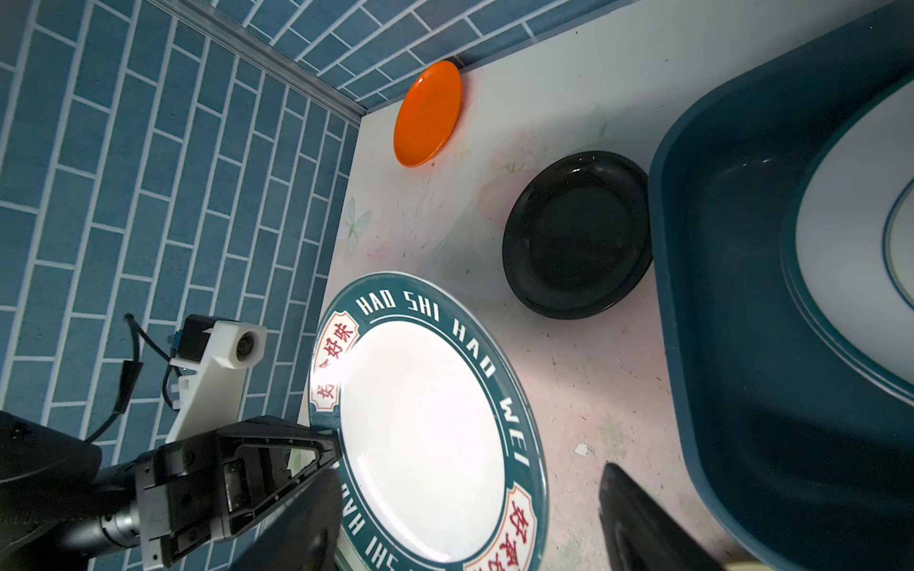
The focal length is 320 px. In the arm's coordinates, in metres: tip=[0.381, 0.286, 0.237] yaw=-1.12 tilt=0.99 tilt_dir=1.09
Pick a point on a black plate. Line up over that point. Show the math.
Black plate: at (576, 234)
Where the gripper would land: (535, 459)
Offset right in the picture ≈ -0.036 m, ignoring height (the point only appears right of the landing spot because of the viewpoint)
Offset up in the picture ≈ 0.160 m
Picture right, in the arm's axes = (cos(yaw), sin(yaw)) = (cos(-1.12), sin(-1.12)) = (0.436, -0.900)
Picture up, in the arm's axes = (-sin(yaw), cos(yaw)) = (0.900, 0.436)
Move = offset right × picture right + offset up × picture up = -0.036 × (0.436, -0.900) + 0.160 × (0.900, 0.436) = (0.128, 0.102) m
Target = tip + move = (0.381, 0.286) + (0.128, 0.102) = (0.509, 0.388) m
Length of the move = √(0.128² + 0.102²) = 0.164 m
Lined up to begin with (within 0.02 m)? 0.164 ≥ 0.02, so no
